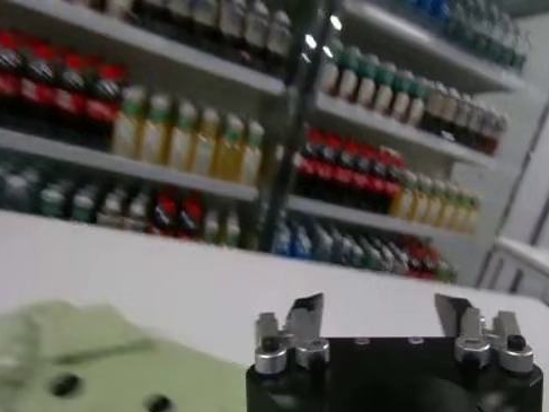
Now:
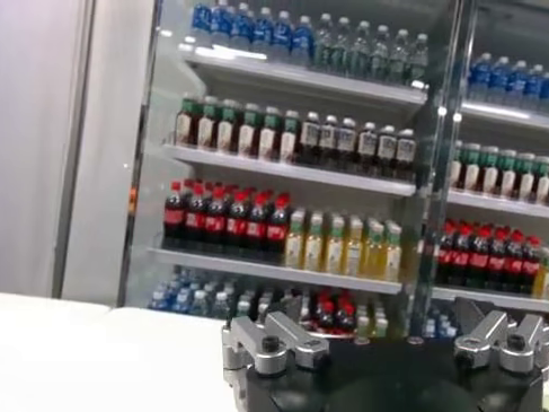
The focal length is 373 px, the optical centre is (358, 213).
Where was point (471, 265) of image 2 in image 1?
[335, 180]
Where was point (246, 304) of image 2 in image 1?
[57, 195]
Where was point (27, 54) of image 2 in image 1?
out of view
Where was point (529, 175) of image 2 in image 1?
[404, 95]
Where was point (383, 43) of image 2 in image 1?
out of view
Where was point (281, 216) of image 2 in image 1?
[110, 91]
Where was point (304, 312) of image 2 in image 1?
[138, 210]
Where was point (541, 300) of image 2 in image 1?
[395, 220]
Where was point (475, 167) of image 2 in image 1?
[351, 75]
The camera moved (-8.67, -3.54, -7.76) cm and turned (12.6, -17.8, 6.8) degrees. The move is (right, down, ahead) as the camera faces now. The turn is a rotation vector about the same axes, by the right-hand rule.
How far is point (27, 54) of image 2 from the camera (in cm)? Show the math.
Same point in image 1: out of view, so can't triangulate
Depth by eye ≈ 175.7 cm
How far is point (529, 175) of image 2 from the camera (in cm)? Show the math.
Same point in image 1: (404, 95)
Lens distortion: small
Without the rotation = (404, 95) rotated by (-12.6, 17.8, -6.8) degrees = (515, 163)
Disparity in x = 515 − 529 = -14 px
Pixels from centre = 515 − 358 = 157 px
Depth = (focal length × move right − pixels from centre × move ahead) ÷ disparity = (373 × (-8.67) − 157 × (-7.76)) ÷ (-14) = (-3233.91 − (-1218.32)) ÷ (-14) = -2015.59 ÷ (-14) = 144.0 cm
